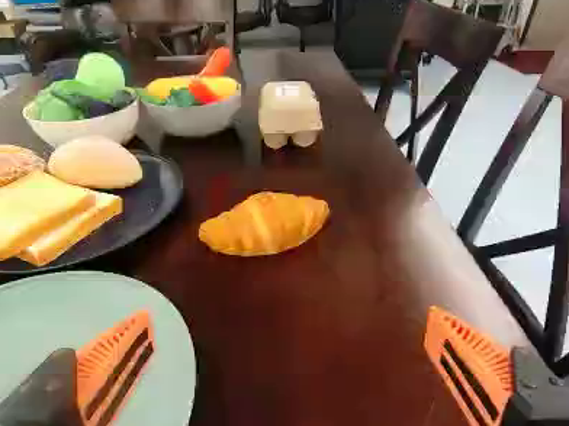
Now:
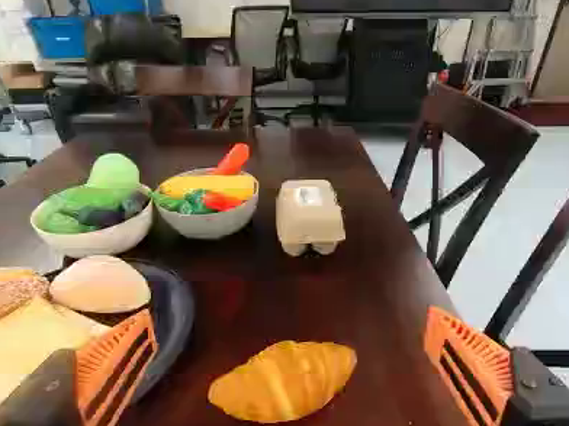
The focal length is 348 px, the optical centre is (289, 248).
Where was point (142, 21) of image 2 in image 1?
out of view
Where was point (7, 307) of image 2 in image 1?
[11, 176]
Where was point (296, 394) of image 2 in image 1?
[276, 233]
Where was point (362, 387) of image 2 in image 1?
[334, 234]
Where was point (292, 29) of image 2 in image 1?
out of view
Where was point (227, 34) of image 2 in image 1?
out of view
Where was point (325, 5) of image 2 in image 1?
out of view
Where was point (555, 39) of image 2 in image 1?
out of view
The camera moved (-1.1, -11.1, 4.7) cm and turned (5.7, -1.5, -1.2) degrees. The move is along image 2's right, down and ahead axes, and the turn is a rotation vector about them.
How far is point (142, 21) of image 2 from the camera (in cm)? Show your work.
Same point in image 1: out of view, so can't triangulate
Depth by eye: about 227.2 cm
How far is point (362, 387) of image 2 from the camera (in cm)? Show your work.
Same point in image 1: (334, 234)
Lens distortion: small
Without the rotation = (334, 234) rotated by (-5.7, 1.5, 1.2) degrees = (343, 270)
Disparity in y = 270 - 387 = -117 px
Pixels from centre = 270 - 248 = 22 px
Depth = (focal length * move down - pixels from centre * move ahead) / disparity = (348 * (-11.1) - 22 * 4.7) / (-117) = (-3862.8 - 103.4) / (-117) = -3966.2 / (-117) = 33.9 cm
